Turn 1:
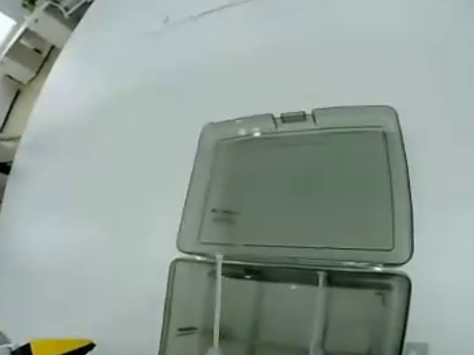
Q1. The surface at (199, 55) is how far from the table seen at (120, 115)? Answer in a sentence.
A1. The surface at (199, 55) lies at a distance from the table seen at (120, 115) of about 14.1 centimetres.

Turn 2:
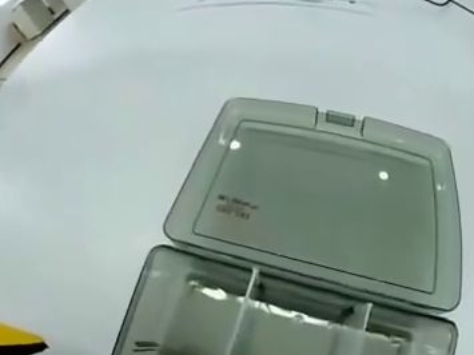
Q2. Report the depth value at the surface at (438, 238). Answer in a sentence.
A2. Seen from the camera, the surface at (438, 238) lies at a depth of 13.2 centimetres.

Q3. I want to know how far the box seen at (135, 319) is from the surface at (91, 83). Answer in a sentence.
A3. distance from the box seen at (135, 319) to the surface at (91, 83) is roughly 32.7 centimetres

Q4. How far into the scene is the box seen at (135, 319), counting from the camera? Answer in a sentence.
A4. The distance between the lens and the box seen at (135, 319) is 12.2 centimetres.

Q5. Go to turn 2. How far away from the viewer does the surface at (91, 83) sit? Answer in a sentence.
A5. Looking through the camera, the surface at (91, 83) is about 33.4 centimetres away.

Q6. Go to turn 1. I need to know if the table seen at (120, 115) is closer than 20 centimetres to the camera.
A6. no

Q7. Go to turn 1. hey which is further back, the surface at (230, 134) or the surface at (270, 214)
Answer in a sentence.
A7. Depth comparison of the surface at (230, 134) and the surface at (270, 214): the farther is the surface at (230, 134).

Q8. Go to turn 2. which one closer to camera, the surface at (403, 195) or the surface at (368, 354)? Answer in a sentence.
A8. Out of the surface at (403, 195) and the surface at (368, 354), closest to the camera is the surface at (368, 354).

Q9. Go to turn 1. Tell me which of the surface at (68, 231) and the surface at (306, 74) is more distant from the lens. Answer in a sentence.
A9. In terms of distance to the camera, between the surface at (68, 231) and the surface at (306, 74) the larger belongs to the surface at (68, 231).

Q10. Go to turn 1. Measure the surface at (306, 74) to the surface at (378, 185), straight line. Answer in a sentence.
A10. Measured point to point, the surface at (306, 74) and the surface at (378, 185) are 14.7 centimetres apart.

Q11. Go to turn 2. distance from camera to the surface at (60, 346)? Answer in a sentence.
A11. The camera sees the surface at (60, 346) at a depth of 15.8 centimetres.

